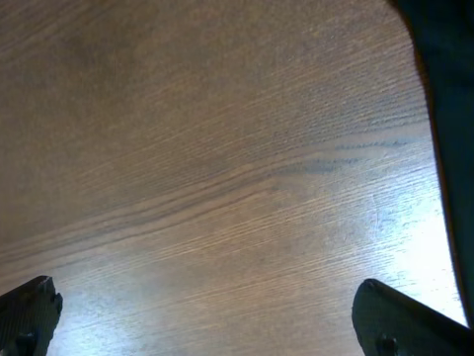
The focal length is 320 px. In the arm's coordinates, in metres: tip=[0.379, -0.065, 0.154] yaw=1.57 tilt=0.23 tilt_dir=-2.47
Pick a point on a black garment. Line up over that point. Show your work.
Black garment: pixel (468, 31)
Where the gripper would land: (237, 170)
Offset right in the image: about 0.141 m
Offset up in the image: about 0.096 m
Image right, in the arm's axes = (cos(yaw), sin(yaw)) = (cos(1.57), sin(1.57)) = (0.001, 1.000)
Image up, in the arm's axes = (-sin(yaw), cos(yaw)) = (-1.000, 0.001)
Move = offset right * image right + offset up * image up = 0.141 * (0.001, 1.000) + 0.096 * (-1.000, 0.001) = (-0.096, 0.141) m
Goal = tip + move = (0.379, -0.065) + (-0.096, 0.141) = (0.283, 0.076) m
Length of the move = sqrt((-0.096)^2 + 0.141^2) = 0.171 m
Lined up before the move (within 0.02 m)? 0.171 >= 0.02, so no
